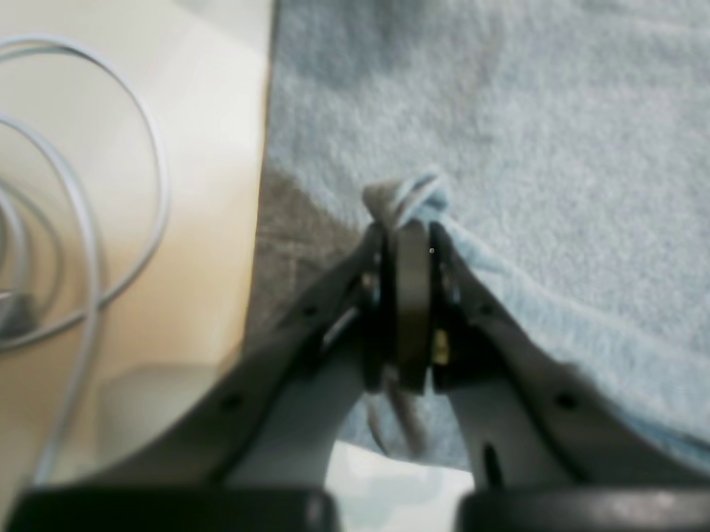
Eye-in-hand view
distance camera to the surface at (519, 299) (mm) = 180
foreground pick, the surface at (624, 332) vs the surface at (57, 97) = surface at (624, 332)
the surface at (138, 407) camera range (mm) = 189
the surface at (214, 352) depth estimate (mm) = 189
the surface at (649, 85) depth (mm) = 191
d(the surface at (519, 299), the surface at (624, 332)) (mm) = 54
